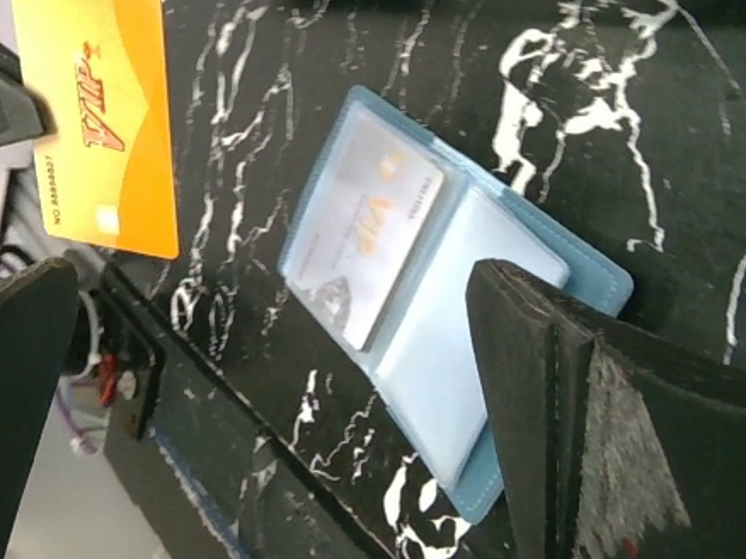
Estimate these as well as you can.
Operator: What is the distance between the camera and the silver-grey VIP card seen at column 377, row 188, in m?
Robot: roughly 0.280 metres
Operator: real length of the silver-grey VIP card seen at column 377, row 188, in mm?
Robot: roughly 91 millimetres
